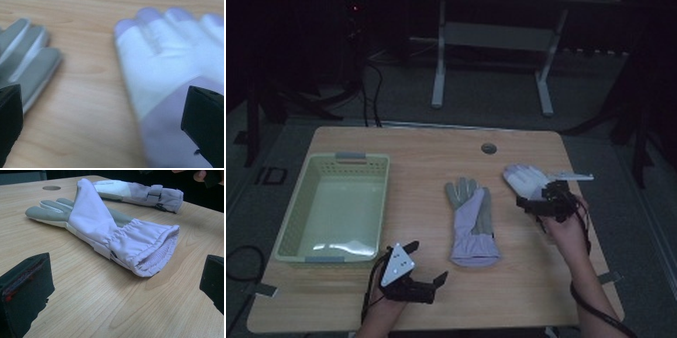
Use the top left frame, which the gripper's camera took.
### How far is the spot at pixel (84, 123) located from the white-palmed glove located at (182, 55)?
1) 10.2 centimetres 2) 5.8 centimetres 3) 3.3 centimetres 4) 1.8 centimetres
1

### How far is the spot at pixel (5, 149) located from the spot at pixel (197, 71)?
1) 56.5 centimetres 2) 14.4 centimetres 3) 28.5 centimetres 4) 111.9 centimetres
2

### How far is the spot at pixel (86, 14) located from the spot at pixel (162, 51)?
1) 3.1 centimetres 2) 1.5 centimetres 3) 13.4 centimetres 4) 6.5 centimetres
3

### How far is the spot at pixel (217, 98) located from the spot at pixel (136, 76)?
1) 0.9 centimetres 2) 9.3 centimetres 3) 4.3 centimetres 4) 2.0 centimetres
2

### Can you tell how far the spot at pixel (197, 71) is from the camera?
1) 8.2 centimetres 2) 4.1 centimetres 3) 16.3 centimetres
3

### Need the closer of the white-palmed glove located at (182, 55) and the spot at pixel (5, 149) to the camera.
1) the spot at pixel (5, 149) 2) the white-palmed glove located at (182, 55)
1

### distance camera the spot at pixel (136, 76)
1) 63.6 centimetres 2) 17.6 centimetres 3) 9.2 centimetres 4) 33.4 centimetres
2

